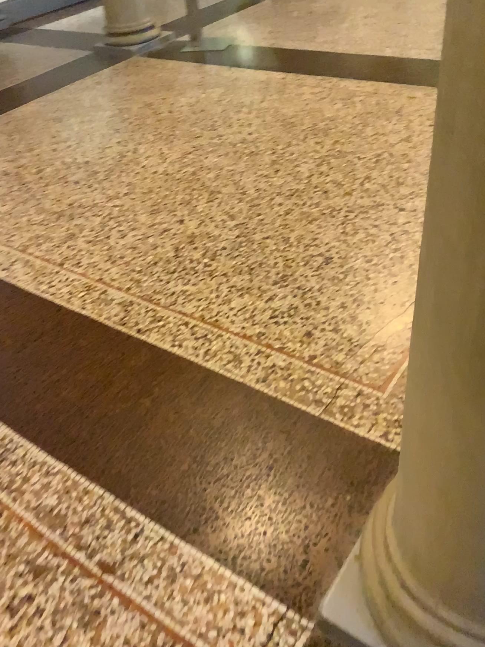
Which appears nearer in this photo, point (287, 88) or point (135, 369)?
point (135, 369)

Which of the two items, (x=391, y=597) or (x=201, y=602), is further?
(x=201, y=602)

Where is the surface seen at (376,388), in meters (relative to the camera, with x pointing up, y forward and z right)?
(-0.20, 1.84, 0.42)

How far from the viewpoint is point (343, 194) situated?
284cm

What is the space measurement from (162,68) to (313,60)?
1.27 meters

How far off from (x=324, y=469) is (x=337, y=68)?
12.0ft

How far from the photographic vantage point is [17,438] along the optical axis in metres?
1.85

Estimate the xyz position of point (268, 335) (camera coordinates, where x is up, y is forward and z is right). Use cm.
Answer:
(-4, 209, 9)

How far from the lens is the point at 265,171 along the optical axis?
3.10m

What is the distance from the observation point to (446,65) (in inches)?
24.7

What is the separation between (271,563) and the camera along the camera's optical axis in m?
1.43

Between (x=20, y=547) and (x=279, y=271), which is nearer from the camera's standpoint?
(x=20, y=547)

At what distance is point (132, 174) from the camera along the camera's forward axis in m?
3.26

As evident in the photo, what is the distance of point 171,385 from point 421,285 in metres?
1.29

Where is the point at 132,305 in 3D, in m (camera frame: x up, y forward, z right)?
(0.07, 2.32, -0.44)

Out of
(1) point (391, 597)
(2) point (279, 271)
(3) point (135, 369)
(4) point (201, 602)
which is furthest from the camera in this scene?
(2) point (279, 271)

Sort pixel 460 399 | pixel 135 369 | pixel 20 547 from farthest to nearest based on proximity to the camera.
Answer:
pixel 135 369, pixel 20 547, pixel 460 399

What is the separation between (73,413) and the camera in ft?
6.25

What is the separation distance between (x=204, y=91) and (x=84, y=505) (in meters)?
3.48

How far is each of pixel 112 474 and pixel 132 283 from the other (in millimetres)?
965

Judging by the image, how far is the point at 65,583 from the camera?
4.78 ft

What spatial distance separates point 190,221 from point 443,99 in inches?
87.7

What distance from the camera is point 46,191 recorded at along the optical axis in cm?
324
